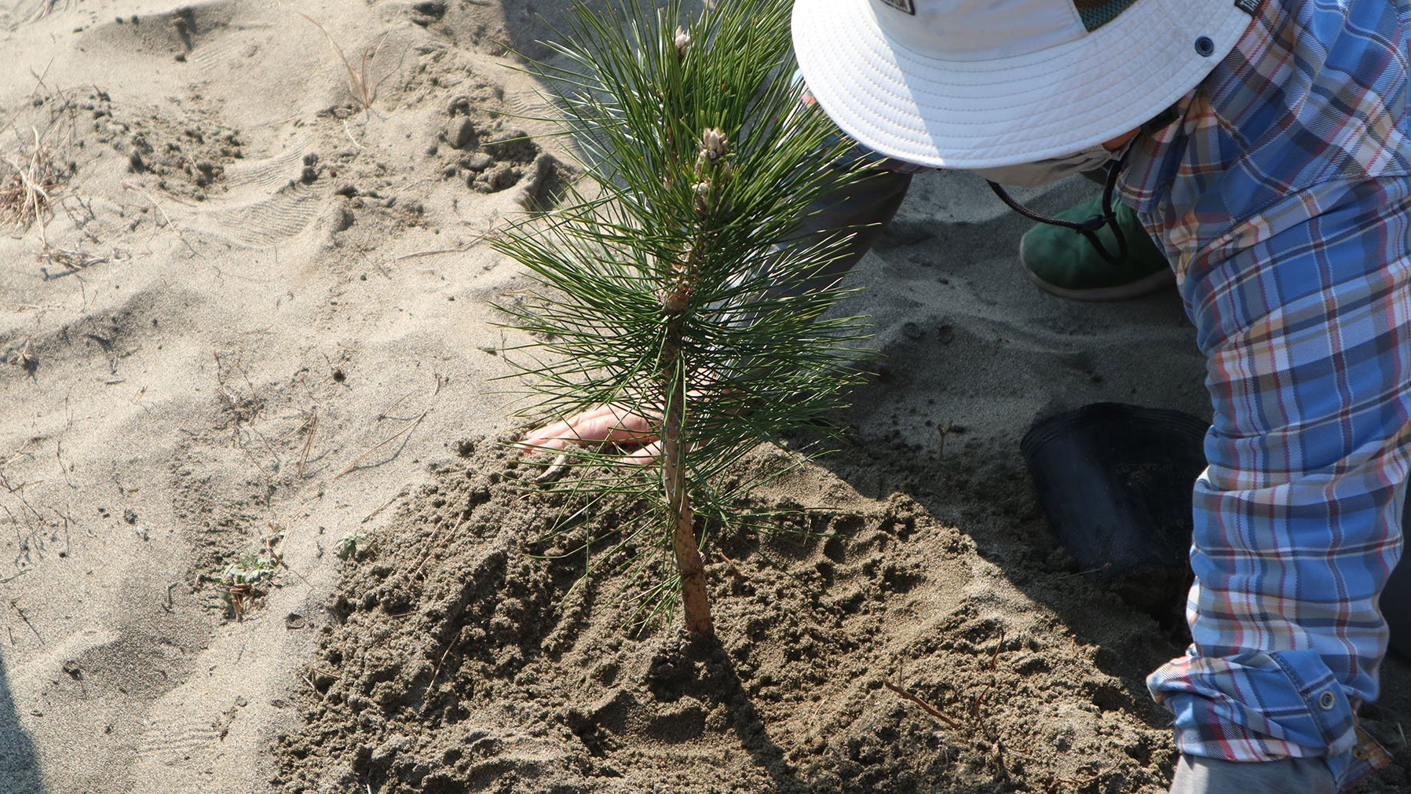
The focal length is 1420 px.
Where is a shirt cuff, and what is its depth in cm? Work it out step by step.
Location: (1265, 709)
Edges: (1149, 681), (1387, 753)
Apparent span = √((1387 - 1149)² + (753 - 681)²) = 249 px
Actual span ≈ 13.4 cm
Depth = focal length · actual span / apparent span = 1420 · 13.4 / 249 = 76.4 cm
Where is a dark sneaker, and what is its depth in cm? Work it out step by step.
Location: (1086, 265)
Edges: (1018, 250), (1169, 266)
Apparent span = √((1169 - 1018)² + (266 - 250)²) = 152 px
Actual span ≈ 13.4 cm
Depth = focal length · actual span / apparent span = 1420 · 13.4 / 152 = 125.2 cm
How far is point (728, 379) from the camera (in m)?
0.88
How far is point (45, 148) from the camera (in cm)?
139.3
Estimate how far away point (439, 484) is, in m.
1.11
